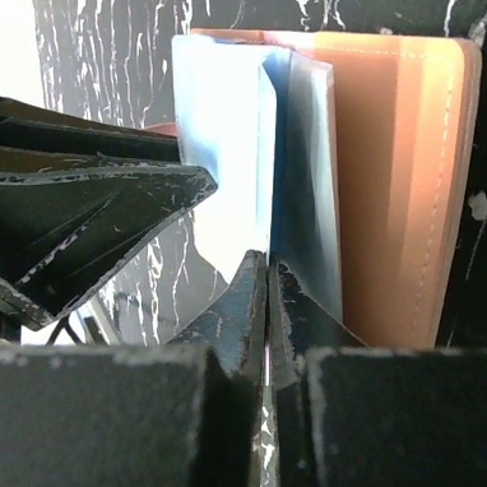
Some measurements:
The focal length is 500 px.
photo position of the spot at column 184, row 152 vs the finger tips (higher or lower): higher
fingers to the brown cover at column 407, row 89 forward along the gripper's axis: 1.0 cm
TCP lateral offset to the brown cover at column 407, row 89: right by 3.1 cm
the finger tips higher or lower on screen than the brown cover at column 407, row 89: lower
